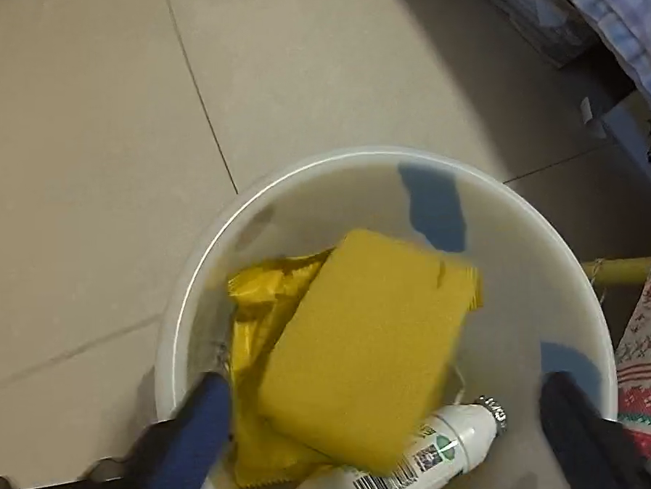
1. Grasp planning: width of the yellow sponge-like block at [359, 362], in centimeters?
approximately 6.6 cm
